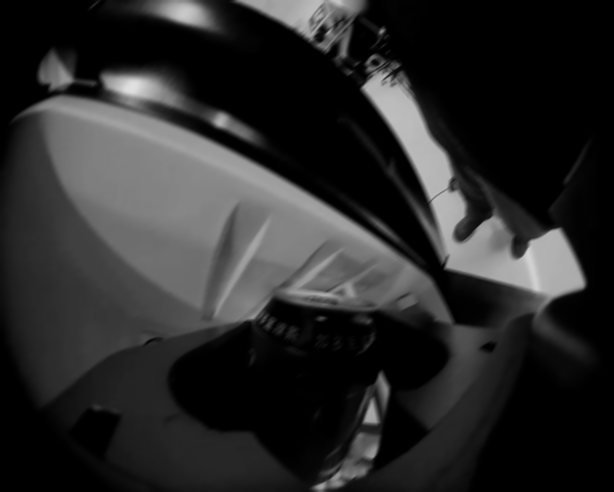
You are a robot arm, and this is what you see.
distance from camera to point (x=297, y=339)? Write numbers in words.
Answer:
three inches
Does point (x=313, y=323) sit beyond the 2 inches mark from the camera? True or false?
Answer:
true
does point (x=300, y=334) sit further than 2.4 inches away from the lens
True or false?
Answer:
true
